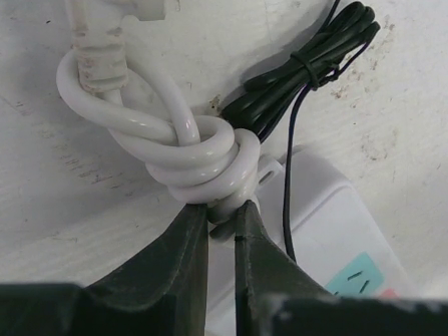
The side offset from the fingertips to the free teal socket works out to 60 millimetres right.
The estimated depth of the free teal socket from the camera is 194 millimetres.
